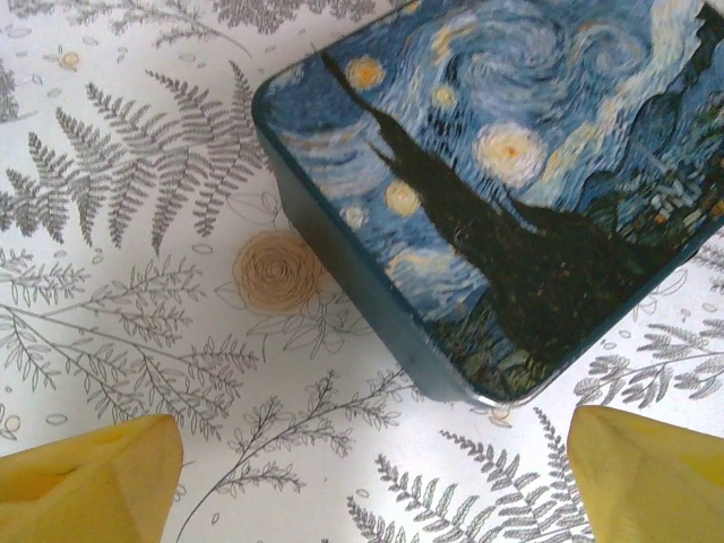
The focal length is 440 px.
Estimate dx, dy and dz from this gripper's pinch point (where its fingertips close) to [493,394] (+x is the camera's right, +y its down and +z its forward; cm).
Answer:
(3.3, -0.1, 2.6)

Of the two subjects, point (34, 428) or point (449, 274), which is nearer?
point (449, 274)

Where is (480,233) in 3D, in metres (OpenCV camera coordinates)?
(0.035, -0.012, 0.134)

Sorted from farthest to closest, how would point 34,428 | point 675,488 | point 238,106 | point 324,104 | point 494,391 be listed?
point 238,106, point 34,428, point 324,104, point 494,391, point 675,488

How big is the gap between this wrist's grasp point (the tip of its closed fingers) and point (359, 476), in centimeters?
9.9

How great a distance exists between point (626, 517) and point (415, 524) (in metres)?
0.119

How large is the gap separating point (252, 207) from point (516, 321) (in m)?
0.137

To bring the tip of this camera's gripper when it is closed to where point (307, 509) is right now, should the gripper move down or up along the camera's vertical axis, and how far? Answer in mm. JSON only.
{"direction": "down", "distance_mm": 60}

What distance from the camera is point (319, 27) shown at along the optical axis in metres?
0.246

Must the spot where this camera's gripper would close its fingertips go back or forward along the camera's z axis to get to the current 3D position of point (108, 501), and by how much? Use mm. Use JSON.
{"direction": "back", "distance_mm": 23}

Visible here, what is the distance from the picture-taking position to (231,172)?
0.707 feet

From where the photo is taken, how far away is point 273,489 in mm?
176

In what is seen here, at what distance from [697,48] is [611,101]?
1.81 inches

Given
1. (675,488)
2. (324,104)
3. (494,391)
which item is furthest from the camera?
(324,104)

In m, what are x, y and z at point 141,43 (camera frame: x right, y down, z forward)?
(-0.120, -0.123, 0.234)

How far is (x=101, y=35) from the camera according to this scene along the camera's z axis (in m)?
0.234

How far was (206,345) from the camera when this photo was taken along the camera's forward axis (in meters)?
0.190

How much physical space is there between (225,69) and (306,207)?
127mm

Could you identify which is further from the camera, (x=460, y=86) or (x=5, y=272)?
(x=5, y=272)

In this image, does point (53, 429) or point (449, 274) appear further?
point (53, 429)

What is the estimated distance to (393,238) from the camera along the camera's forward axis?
0.431ft

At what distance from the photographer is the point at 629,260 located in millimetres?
134

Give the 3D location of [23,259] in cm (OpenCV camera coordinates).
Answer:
(-15.3, -0.6, 19.5)

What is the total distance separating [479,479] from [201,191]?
18.0 cm

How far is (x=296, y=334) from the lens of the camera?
0.195 meters

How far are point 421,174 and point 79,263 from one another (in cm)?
16.0

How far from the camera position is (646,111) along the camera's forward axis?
152 millimetres
